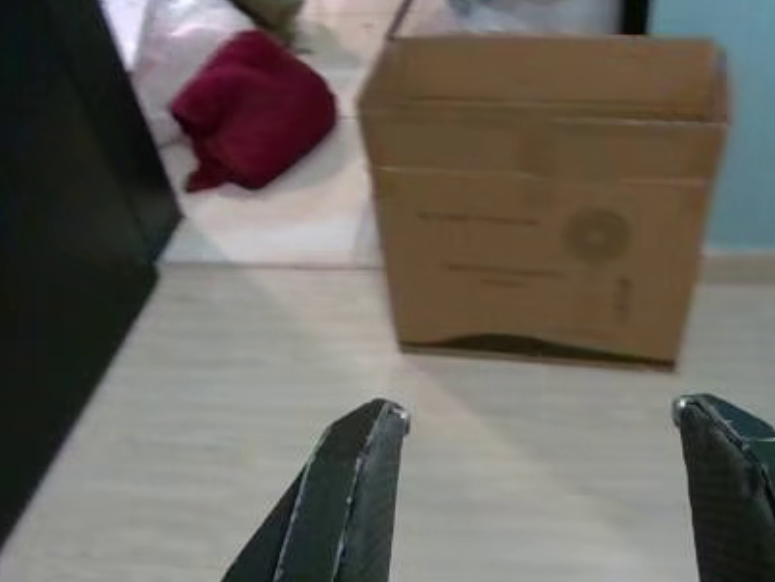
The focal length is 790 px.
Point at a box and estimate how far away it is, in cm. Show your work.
Location: (542, 195)
Opposite edges: (373, 183), (708, 203)
Apparent size = √((708 − 373)² + (203 − 183)²) = 336 px
Real size ≈ 37.7 cm
Distance from the camera = focal length × real size ÷ apparent size = 790 × 37.7 ÷ 336 = 88.6 cm
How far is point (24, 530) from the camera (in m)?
0.926
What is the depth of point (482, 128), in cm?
84.4
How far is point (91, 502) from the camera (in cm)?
94.8
